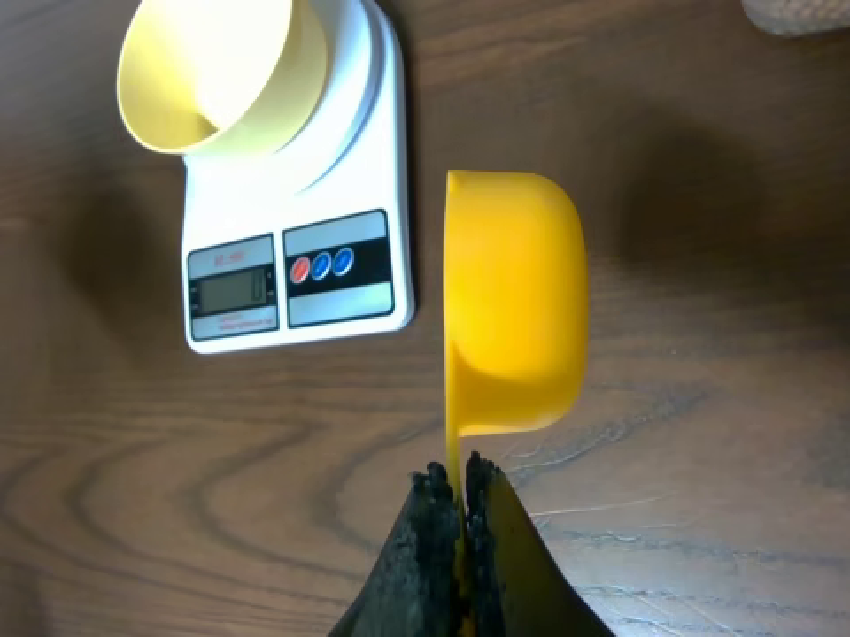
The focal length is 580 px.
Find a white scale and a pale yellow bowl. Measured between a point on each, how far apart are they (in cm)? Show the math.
White scale: at (294, 227), depth ~ 31.5 cm
Pale yellow bowl: at (224, 59), depth ~ 32.7 cm
Gap in the image plane ~ 10.8 cm
Depth gap = 32.7 - 31.5 = 1.2 cm
Total distance = sqrt(gap in the image plane**2 + depth gap**2) = sqrt(10.8**2 + 1.2**2) = 10.9 cm
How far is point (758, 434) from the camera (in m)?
0.23
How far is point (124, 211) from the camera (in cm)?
41.6
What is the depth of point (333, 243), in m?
0.30
